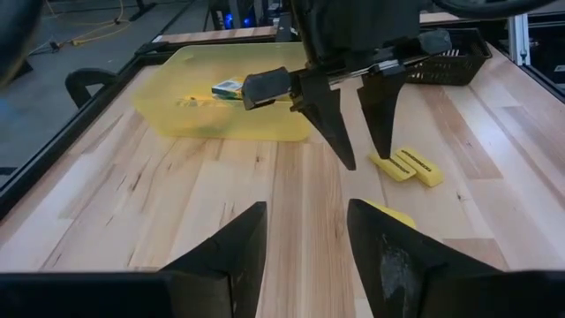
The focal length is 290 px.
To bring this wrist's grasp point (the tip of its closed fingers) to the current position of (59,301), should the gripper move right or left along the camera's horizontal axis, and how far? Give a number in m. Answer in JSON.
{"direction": "left", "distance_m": 0.038}

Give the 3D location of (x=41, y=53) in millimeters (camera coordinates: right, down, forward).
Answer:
(-2886, -1290, 3370)

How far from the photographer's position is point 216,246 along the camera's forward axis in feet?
0.224

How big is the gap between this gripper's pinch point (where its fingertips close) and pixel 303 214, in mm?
197

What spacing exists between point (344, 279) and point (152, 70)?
0.582m

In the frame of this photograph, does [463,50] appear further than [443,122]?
Yes

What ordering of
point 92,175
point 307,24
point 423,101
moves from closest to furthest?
1. point 307,24
2. point 92,175
3. point 423,101

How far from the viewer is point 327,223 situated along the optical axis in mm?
291

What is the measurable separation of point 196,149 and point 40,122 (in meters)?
2.546

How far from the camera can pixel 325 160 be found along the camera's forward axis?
0.359 m

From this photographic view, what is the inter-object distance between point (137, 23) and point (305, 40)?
4.528 meters

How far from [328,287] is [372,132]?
0.145 metres

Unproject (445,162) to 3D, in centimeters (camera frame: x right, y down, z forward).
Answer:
(19.0, 0.0, 33.6)

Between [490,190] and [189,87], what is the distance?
47.6cm

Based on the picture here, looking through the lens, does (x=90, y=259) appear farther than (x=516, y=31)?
No

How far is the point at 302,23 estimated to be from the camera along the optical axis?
0.231 metres

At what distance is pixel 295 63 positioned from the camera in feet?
1.609

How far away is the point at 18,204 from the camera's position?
0.356m

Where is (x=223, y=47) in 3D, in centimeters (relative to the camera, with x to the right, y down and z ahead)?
(-10.6, -20.1, 50.0)

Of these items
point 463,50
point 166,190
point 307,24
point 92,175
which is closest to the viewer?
point 307,24

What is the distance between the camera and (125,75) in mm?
581

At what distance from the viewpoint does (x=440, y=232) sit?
271 mm

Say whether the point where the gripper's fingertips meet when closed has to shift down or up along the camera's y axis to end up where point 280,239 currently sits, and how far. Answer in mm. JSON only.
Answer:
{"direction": "down", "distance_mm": 58}

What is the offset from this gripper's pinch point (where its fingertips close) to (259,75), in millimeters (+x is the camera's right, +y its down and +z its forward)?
(-28, -84, 106)

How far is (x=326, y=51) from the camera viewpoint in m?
0.224

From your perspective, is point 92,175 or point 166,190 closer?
point 166,190

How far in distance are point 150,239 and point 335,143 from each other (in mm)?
215
